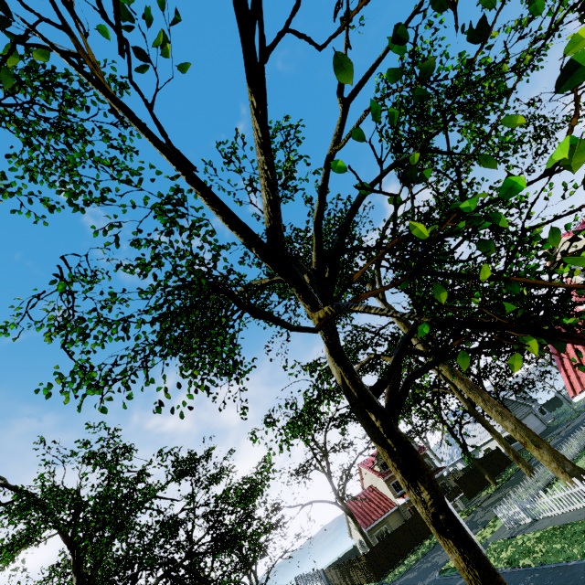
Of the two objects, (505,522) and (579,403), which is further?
(579,403)

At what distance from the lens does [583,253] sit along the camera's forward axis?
2752 millimetres

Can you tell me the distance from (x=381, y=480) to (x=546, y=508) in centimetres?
2438

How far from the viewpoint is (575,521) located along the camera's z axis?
1326 cm

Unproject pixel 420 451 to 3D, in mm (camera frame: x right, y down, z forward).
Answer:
(17819, 22162, 40875)

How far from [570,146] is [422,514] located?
472 cm

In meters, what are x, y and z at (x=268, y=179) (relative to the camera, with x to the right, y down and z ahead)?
(-0.13, -0.59, 1.52)

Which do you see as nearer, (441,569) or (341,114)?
(341,114)

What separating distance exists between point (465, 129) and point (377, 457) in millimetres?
39609

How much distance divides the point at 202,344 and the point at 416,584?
2605 centimetres

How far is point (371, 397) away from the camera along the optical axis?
3783mm

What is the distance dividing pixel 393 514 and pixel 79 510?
37822 millimetres

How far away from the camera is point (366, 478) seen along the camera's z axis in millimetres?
41656

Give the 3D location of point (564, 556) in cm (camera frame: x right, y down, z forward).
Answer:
(1074, 1042, 1155)

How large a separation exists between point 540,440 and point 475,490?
23774mm

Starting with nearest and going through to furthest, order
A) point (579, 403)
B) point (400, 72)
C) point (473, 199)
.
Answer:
1. point (473, 199)
2. point (400, 72)
3. point (579, 403)

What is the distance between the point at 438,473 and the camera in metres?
37.5

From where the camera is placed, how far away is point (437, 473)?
1473 inches

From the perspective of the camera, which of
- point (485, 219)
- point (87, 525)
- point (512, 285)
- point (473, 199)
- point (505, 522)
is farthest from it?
point (505, 522)

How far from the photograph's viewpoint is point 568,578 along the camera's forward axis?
10.3 m

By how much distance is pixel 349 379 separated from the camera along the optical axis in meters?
3.59

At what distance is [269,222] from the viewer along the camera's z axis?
188cm

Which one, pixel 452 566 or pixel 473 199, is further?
pixel 452 566
